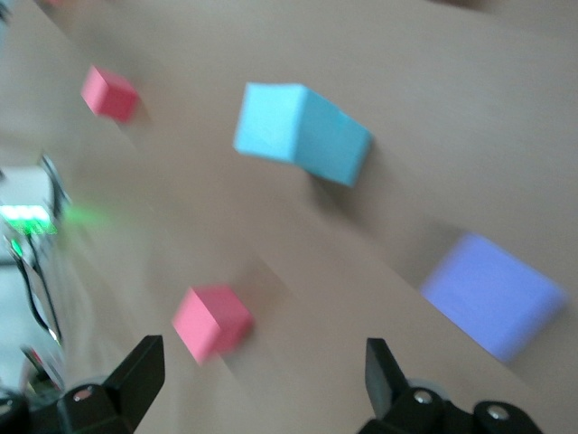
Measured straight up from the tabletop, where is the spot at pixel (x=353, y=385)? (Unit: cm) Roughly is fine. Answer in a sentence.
Its height is 0 centimeters.
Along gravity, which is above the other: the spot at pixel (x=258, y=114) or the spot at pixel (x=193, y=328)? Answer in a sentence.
It's the spot at pixel (x=258, y=114).
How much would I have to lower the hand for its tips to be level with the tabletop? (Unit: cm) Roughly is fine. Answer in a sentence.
The drop is 21 centimeters.
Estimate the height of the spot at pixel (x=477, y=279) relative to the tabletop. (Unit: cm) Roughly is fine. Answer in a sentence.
Its height is 6 centimeters.
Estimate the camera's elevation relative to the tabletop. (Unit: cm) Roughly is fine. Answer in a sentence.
The camera is at 34 centimeters.
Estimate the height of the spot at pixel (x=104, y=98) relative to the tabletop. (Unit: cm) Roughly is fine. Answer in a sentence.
It's 5 centimeters up.
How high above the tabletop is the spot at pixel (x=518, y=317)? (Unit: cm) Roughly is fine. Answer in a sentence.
It's 6 centimeters up.
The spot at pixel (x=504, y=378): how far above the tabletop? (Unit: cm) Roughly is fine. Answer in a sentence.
It's 0 centimeters up.
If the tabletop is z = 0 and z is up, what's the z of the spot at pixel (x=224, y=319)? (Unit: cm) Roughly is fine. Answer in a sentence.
It's 5 centimeters up.
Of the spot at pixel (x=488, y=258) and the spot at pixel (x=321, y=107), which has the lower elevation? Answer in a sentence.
It's the spot at pixel (x=488, y=258).
